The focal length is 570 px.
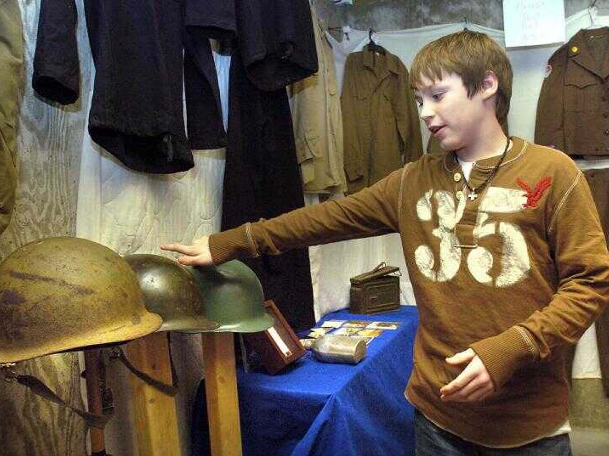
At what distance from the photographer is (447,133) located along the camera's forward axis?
4.31 ft

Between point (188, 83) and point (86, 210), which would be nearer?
point (86, 210)

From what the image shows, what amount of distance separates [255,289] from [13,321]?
73 cm

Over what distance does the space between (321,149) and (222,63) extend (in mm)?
653

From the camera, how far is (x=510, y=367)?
107 cm

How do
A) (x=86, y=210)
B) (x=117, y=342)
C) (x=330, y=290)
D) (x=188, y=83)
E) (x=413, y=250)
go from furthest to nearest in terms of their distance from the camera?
(x=330, y=290) > (x=188, y=83) > (x=86, y=210) > (x=413, y=250) > (x=117, y=342)

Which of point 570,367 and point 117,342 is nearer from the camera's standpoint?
point 117,342

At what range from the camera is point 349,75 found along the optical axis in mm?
3363

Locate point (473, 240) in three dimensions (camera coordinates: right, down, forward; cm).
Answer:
(38, 3, 128)

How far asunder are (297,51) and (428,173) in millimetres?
1095

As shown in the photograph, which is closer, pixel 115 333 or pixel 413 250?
pixel 115 333

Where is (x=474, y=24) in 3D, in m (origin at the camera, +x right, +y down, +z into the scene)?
(1.04, -1.24, 3.46)

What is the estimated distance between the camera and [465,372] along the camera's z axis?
3.51ft

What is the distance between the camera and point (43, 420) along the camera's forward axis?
1.53m

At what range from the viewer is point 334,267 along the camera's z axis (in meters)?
3.26

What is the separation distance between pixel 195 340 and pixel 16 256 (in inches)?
44.4

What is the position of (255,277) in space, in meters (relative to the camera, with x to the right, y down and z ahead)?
(-0.15, 0.15, 1.71)

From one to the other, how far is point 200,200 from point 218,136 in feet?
0.93

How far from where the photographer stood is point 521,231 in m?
1.21

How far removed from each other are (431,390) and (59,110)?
4.17 feet

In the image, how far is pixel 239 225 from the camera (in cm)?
210

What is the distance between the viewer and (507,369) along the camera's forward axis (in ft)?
3.49

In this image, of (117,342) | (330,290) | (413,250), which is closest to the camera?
(117,342)
